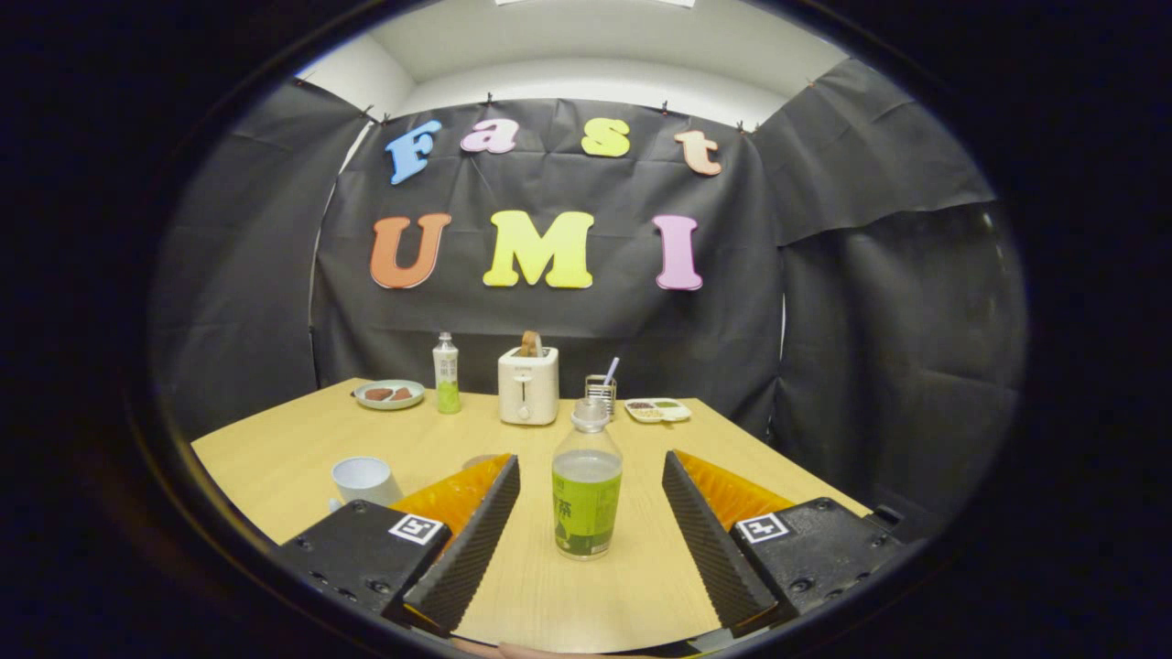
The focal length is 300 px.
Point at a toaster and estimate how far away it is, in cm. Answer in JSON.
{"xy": [526, 373], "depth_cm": 59.6}
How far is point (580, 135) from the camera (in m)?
0.891
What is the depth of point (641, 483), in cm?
38.4
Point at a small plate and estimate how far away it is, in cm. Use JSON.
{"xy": [653, 410], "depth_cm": 69.0}
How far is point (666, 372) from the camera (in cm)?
93.8
